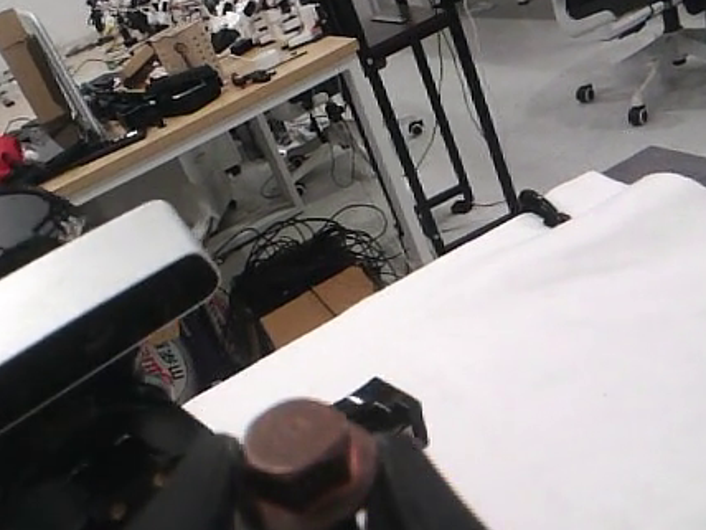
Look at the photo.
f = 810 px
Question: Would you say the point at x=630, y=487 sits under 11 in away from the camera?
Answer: no

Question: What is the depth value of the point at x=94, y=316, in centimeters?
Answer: Close to 17.9 cm.

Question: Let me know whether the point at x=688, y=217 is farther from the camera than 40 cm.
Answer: yes

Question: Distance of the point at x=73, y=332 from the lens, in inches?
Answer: 6.9 in, roughly.

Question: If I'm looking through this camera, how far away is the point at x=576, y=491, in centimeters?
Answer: 49.1 cm.

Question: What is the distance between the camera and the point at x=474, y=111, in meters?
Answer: Around 2.206 m.

